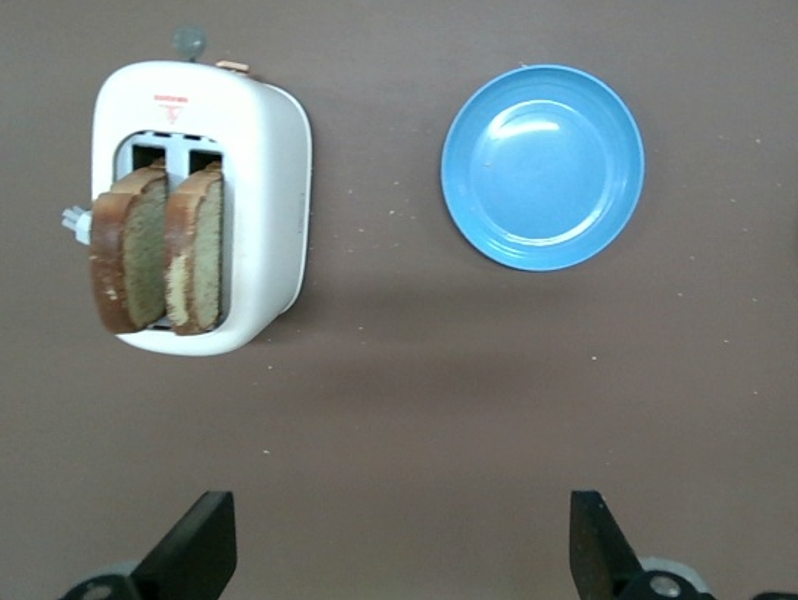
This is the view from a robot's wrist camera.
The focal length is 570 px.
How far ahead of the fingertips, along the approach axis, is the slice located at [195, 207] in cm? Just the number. 20.4
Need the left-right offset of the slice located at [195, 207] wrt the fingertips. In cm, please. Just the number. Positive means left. 14.6
